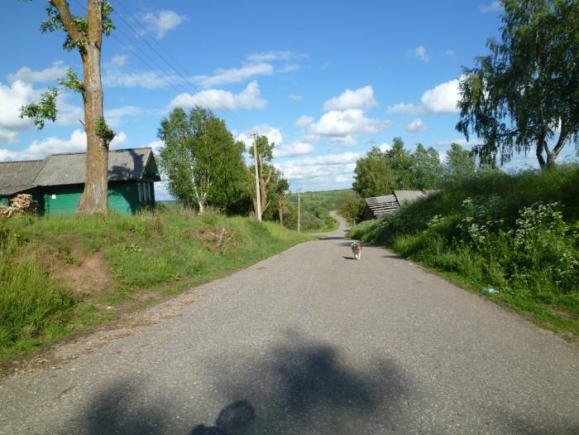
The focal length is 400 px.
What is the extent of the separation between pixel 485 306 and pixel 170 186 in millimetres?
32860

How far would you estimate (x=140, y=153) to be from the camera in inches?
1165

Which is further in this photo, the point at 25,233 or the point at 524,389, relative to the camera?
the point at 25,233

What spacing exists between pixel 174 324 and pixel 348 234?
41851mm

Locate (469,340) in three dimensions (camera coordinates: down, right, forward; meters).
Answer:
(1.61, 2.36, 5.19)

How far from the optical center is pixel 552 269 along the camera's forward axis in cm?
820

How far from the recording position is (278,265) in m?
14.5

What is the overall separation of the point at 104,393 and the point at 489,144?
2488 centimetres

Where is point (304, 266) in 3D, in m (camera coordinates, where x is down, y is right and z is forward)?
(1.71, 0.54, 13.90)

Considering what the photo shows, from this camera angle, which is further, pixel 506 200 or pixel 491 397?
pixel 506 200

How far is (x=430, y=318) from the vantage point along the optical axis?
20.8ft

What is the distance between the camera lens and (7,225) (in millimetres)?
8789

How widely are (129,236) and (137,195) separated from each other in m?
17.8

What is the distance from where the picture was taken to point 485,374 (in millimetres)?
4098

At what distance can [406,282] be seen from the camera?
32.3ft

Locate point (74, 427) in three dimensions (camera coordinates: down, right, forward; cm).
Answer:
(172, -176, 323)

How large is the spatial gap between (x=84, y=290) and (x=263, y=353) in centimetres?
516

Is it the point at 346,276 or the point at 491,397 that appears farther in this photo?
the point at 346,276

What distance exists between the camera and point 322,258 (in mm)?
16688

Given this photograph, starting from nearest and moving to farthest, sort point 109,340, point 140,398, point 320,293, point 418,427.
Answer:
point 418,427 → point 140,398 → point 109,340 → point 320,293

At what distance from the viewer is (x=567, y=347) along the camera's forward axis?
16.2 feet

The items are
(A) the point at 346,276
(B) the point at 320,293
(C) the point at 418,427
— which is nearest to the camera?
(C) the point at 418,427

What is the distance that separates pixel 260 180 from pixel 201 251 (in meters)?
31.8
